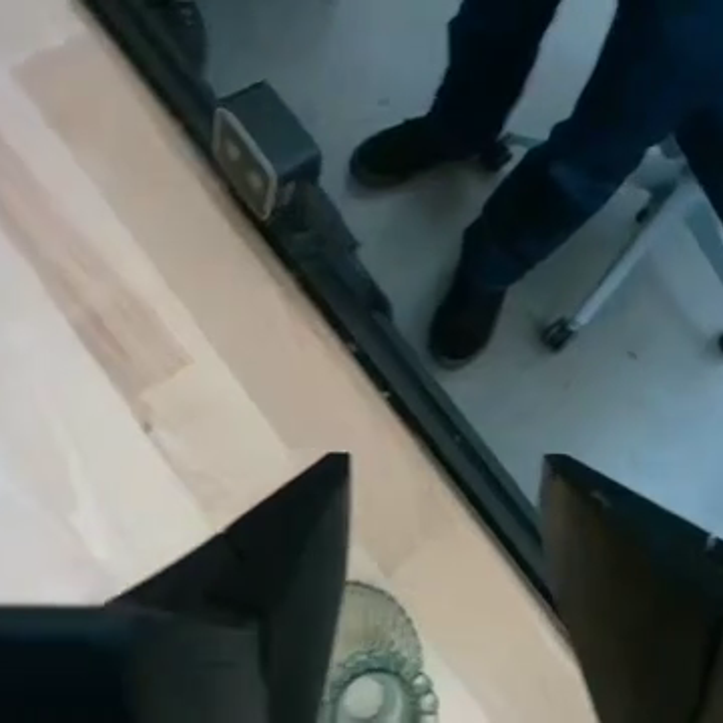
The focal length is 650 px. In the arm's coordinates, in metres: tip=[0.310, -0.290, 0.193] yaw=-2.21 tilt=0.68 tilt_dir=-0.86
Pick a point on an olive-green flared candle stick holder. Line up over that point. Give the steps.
Olive-green flared candle stick holder: pixel (368, 689)
Going straight down, the gripper lands at: (329, 545)
Gap right in the image ≈ 0.018 m
Gap up in the image ≈ -0.061 m
Image right, in the arm's axes = (cos(yaw), sin(yaw)) = (cos(-2.21), sin(-2.21)) = (-0.597, -0.803)
Image up, in the arm's axes = (-sin(yaw), cos(yaw)) = (0.803, -0.597)
Move = gap right × image right + gap up × image up = 0.018 × (-0.597, -0.803) + (-0.061) × (0.803, -0.597) = (-0.060, 0.022) m
Goal = tip + move = (0.310, -0.290) + (-0.060, 0.022) = (0.250, -0.268) m
Distance to move = √((-0.060)² + 0.022²) = 0.064 m
Already lined up (within 0.02 m)? 0.064 ≥ 0.02, so no
